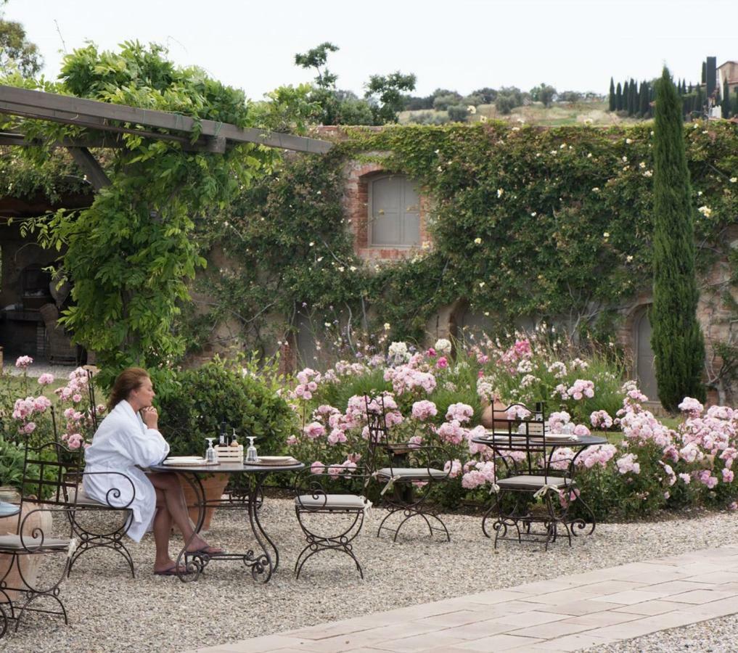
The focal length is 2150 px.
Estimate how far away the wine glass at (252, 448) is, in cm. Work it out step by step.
Opposite edges: (249, 436), (252, 464)
Physical size ~ 15.2 cm
Apparent size = sqrt((252 - 249)**2 + (464 - 436)**2) = 28 px
Depth = focal length * physical size / apparent size = 2150 * 15.2 / 28 = 1167.1 cm
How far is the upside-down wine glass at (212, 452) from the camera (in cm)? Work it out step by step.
Opposite edges: (210, 437), (211, 464)
Physical size ~ 14.5 cm
Apparent size = sqrt((211 - 210)**2 + (464 - 437)**2) = 27 px
Depth = focal length * physical size / apparent size = 2150 * 14.5 / 27 = 1154.6 cm
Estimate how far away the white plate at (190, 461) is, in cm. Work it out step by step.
Opposite edges: (162, 462), (217, 462)
Physical size ~ 29.4 cm
Apparent size = 217 - 162 = 55 px
Depth = focal length * physical size / apparent size = 2150 * 29.4 / 55 = 1149.3 cm
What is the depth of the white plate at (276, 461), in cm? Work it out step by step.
Opposite edges: (244, 462), (301, 462)
Physical size ~ 31.5 cm
Apparent size = 301 - 244 = 57 px
Depth = focal length * physical size / apparent size = 2150 * 31.5 / 57 = 1188.2 cm
